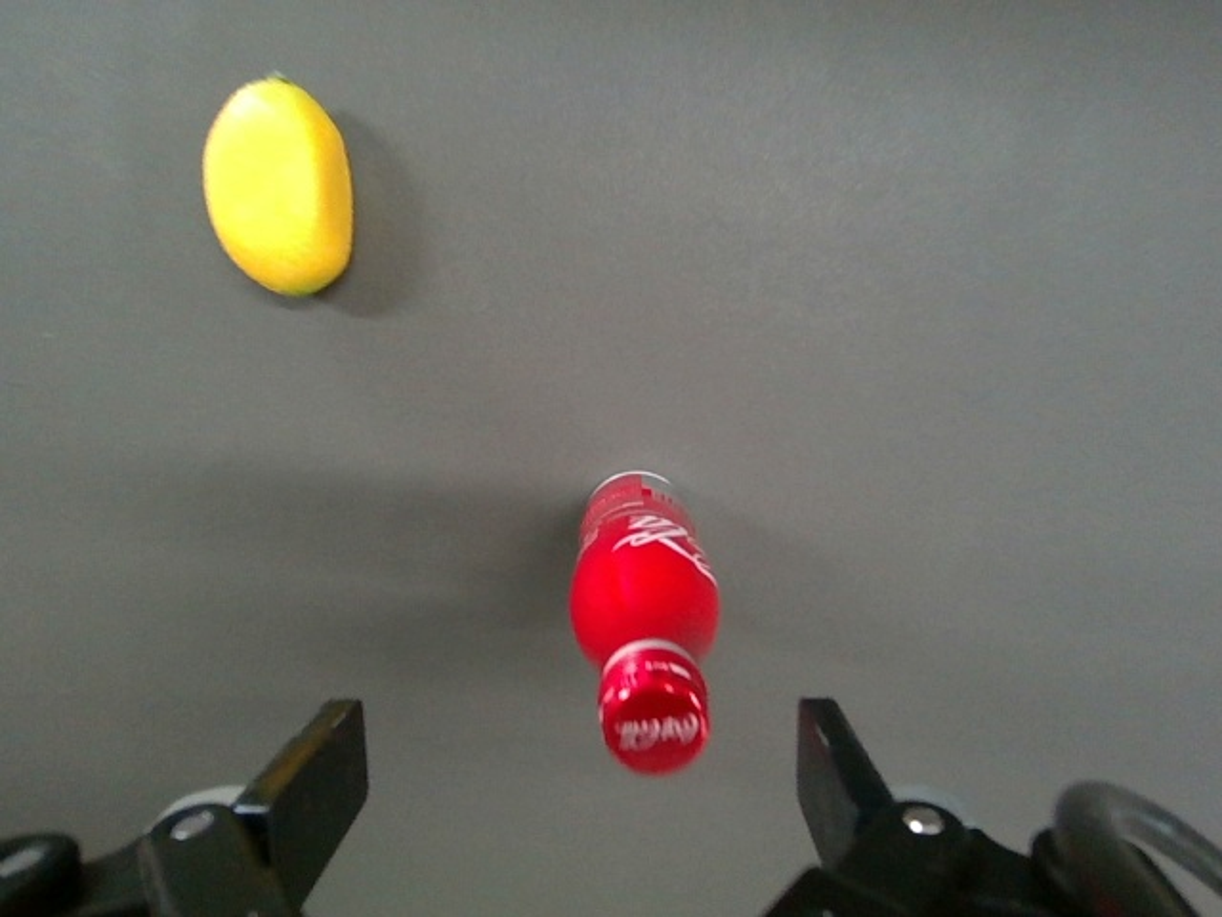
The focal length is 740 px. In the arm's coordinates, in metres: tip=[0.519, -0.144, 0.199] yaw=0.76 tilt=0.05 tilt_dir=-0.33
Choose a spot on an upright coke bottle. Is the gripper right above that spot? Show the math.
Upright coke bottle: at (644, 608)
Going straight down, the gripper lands at: (582, 601)
Offset right in the image ~ 0.018 m
Offset up in the image ~ 0.004 m
Image right, in the arm's axes = (cos(yaw), sin(yaw)) = (cos(0.76), sin(0.76)) = (0.725, 0.689)
Image up, in the arm's axes = (-sin(yaw), cos(yaw)) = (-0.689, 0.725)
Move = offset right * image right + offset up * image up = 0.018 * (0.725, 0.689) + 0.004 * (-0.689, 0.725) = (0.010, 0.015) m
New position = tip + move = (0.519, -0.144) + (0.010, 0.015) = (0.529, -0.129) m
Distance to move = sqrt(0.010**2 + 0.015**2) = 0.018 m
Lined up (within 0.02 m)? 0.018 < 0.02, so yes
